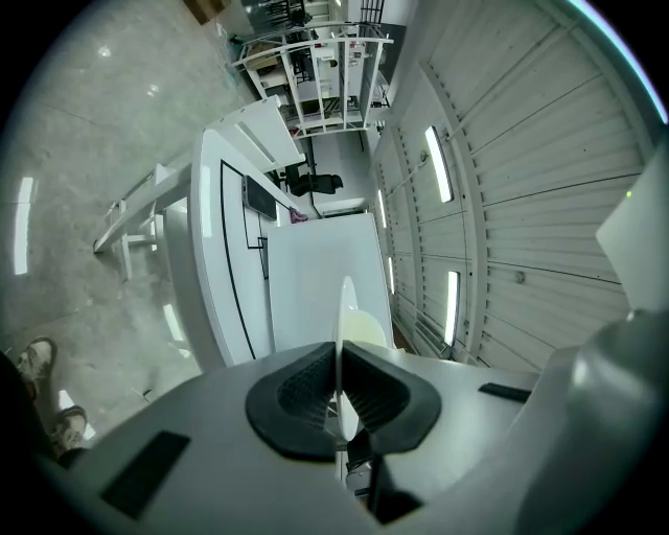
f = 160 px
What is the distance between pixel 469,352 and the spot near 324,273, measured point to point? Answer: About 291 cm
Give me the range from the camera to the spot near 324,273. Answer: About 31 cm
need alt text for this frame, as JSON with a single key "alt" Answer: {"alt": "Sideways fisheye view of a black-tipped gripper holding a thin pale object near a white table in a bright industrial room"}
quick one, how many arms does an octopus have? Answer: An octopus has eight arms.
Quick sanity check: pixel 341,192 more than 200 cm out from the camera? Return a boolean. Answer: True
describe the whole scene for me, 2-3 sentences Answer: A wide fisheye view, turned on its side, shows a workshop-like room with a shiny grey floor and pale corrugated panels lit by long bright lights. A black-tipped gripper holds something thin and whitish in front of a white table, with a white frame structure farther back. Someone's feet are visible at the lower left.
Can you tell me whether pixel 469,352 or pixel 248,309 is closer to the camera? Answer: Pixel 248,309
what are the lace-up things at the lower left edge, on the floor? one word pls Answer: Shoes
